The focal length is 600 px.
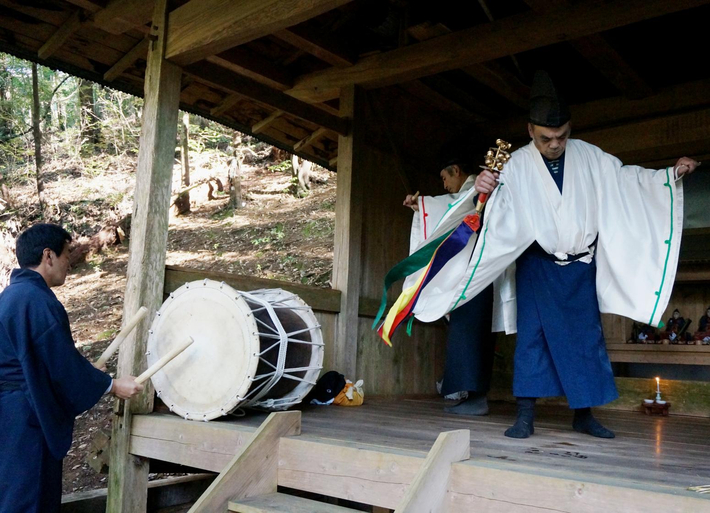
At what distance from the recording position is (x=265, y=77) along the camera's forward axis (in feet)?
14.0

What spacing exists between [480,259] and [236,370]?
119cm

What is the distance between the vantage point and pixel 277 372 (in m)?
2.83

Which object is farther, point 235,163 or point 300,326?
point 235,163

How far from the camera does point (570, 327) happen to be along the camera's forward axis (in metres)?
2.48

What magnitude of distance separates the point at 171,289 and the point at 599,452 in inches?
83.5

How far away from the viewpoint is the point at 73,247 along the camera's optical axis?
1063 cm

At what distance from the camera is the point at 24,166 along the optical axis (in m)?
12.1

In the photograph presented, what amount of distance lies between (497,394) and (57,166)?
11.7m

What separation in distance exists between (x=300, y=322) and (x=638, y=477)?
1869 millimetres

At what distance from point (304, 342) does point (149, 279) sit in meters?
0.83

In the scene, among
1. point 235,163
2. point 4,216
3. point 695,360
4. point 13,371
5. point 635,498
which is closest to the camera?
point 635,498

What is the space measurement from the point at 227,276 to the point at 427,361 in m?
1.97

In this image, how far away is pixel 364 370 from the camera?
4.03 metres

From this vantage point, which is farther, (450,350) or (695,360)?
(695,360)

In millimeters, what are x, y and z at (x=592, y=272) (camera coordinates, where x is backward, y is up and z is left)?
(-2584, -67, -1024)

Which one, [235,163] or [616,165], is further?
[235,163]

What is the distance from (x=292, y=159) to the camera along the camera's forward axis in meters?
13.8

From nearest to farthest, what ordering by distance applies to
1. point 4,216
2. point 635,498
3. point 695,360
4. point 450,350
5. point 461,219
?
1. point 635,498
2. point 461,219
3. point 450,350
4. point 695,360
5. point 4,216

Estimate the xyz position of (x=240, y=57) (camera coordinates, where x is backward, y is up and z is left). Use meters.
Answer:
(-3.99, 1.32, 0.76)

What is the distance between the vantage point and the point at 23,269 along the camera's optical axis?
2.40 meters

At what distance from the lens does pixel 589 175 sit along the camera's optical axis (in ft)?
8.48

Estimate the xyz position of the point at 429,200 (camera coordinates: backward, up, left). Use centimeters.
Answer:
(-372, 35, -46)
